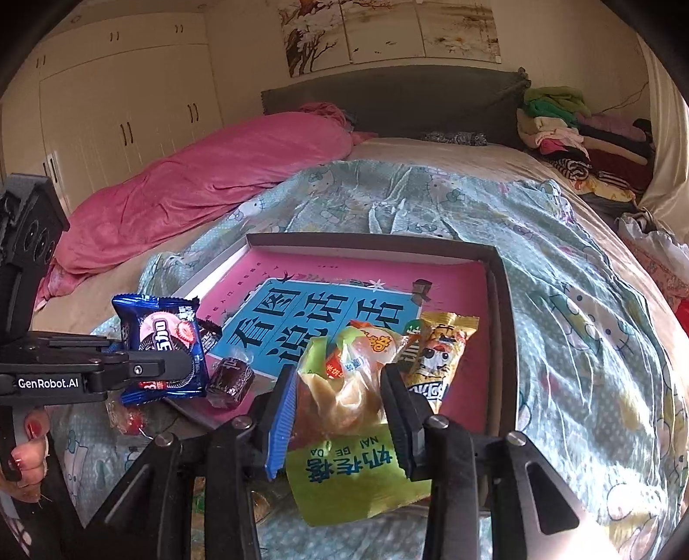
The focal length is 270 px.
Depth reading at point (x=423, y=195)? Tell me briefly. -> 46.6 cm or so.
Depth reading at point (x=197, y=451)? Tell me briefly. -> 6.2 cm or so.
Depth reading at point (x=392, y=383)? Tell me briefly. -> 10.0 cm or so.
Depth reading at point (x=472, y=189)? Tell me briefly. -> 46.4 cm or so.
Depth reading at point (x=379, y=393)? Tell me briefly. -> 11.3 cm or so.
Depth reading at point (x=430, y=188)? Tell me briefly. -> 46.3 cm or so.
